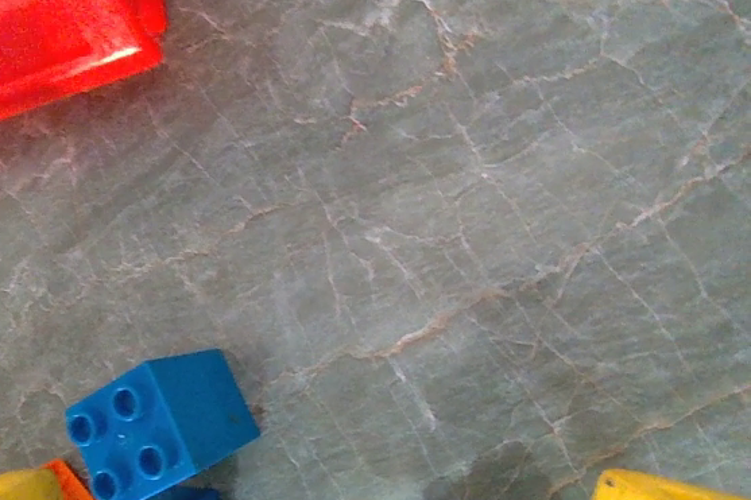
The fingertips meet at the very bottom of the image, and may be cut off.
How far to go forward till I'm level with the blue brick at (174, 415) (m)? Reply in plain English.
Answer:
Measured along the approach axis, the fingertips are short of the blue brick at (174, 415) by 0.039m.
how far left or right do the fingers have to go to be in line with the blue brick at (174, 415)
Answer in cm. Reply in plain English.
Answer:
I need to move sideways to line up with the blue brick at (174, 415), and the move is 3.9cm to the left.
